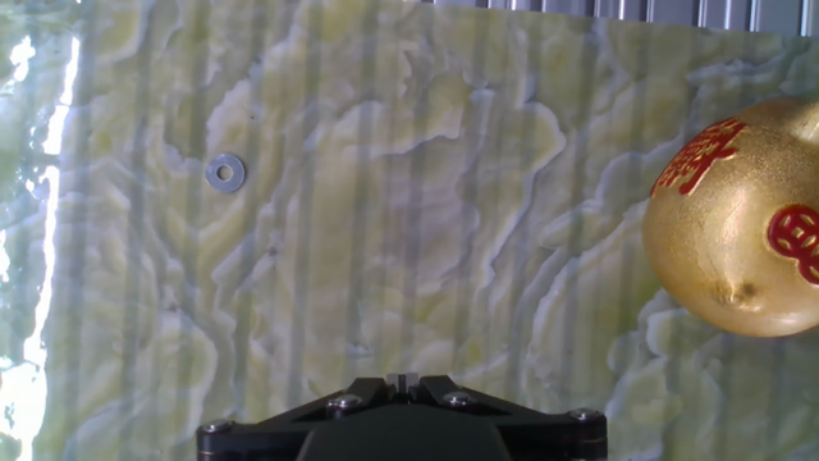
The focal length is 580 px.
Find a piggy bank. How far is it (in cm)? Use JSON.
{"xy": [732, 211], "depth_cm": 32.1}
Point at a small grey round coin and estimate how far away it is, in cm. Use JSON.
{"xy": [225, 164], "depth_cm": 41.6}
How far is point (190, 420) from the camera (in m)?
0.42
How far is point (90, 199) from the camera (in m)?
0.41
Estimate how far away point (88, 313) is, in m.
0.42
